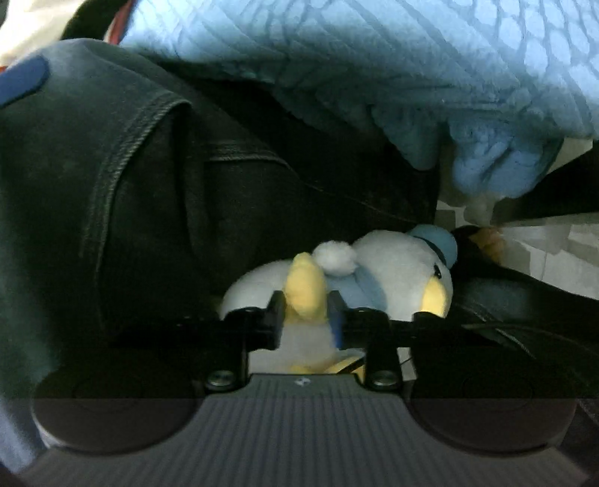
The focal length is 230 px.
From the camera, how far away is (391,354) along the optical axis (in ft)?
0.23

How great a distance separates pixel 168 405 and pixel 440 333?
99 mm

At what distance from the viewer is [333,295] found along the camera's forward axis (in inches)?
5.04

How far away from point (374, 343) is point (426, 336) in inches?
0.91

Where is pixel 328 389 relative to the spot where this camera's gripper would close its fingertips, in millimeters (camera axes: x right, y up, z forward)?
(8, -4, -72)

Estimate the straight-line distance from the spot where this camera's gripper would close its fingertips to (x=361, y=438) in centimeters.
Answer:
9.0

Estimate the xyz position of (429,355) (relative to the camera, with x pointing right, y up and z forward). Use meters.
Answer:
(0.047, -0.039, 0.067)

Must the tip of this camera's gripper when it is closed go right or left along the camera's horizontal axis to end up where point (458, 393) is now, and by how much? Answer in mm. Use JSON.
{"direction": "right", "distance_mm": 46}

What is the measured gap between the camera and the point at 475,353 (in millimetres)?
61

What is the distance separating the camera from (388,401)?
50 mm

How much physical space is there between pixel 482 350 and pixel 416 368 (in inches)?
1.23

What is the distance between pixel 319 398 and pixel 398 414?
0.88 inches

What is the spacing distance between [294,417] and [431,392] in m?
0.04

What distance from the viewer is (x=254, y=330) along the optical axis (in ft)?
0.30

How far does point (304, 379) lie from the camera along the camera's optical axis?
0.202 feet

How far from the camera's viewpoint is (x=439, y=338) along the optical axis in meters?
0.07

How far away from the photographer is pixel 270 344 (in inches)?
3.64

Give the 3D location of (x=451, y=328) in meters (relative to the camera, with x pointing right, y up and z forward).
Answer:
(0.065, -0.034, 0.078)

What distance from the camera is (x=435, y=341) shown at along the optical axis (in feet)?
0.24

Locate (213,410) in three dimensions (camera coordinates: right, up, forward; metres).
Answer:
(-0.022, -0.043, 0.048)

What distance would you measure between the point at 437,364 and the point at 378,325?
3.2 centimetres
